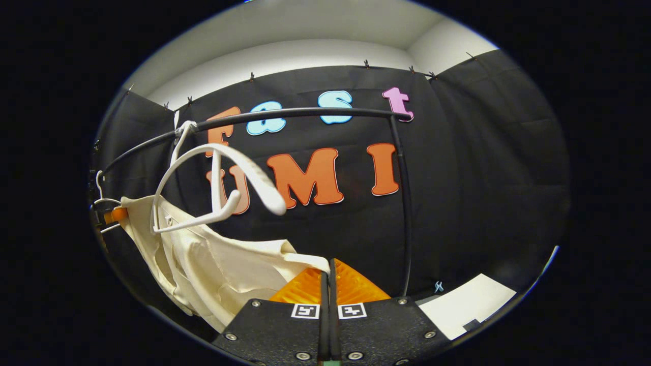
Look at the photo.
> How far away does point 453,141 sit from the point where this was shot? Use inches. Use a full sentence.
The range from the camera to point 453,141 is 32.1 inches.
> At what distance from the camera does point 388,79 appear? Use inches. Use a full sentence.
Point 388,79 has a depth from the camera of 33.8 inches.
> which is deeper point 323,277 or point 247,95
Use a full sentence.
Given point 323,277 and point 247,95, the farther one from the lens is point 247,95.
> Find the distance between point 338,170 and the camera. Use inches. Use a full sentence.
Point 338,170 sits 32.3 inches from the camera.
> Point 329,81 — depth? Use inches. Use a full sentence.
The camera is separated from point 329,81 by 33.5 inches.
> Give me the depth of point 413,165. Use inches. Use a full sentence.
The distance between the lens and point 413,165 is 32.8 inches.
